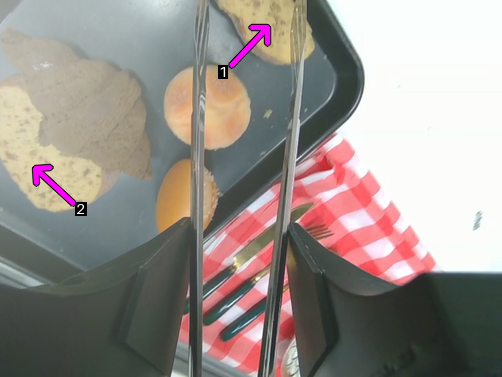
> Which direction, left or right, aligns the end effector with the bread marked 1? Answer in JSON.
{"estimate": "right"}
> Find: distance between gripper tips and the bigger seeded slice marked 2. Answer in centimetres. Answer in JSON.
{"estimate_cm": 18.6}
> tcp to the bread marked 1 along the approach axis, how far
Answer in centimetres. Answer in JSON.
{"estimate_cm": 13.3}
